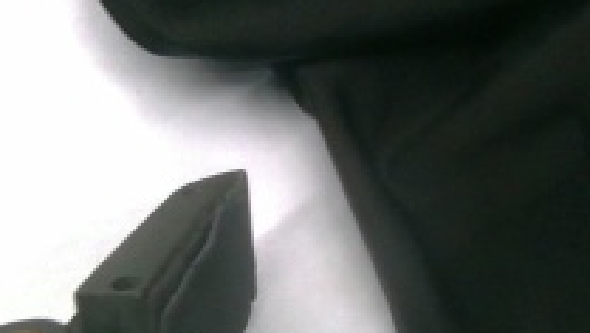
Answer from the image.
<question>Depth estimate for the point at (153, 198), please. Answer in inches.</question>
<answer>4.8</answer>
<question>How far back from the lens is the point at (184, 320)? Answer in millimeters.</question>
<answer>70</answer>
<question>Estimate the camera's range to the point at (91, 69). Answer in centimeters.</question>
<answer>13.5</answer>
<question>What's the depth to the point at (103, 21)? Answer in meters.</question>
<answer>0.141</answer>
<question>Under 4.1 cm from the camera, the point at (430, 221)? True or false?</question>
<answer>False.</answer>
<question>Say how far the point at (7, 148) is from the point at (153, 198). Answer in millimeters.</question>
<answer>30</answer>
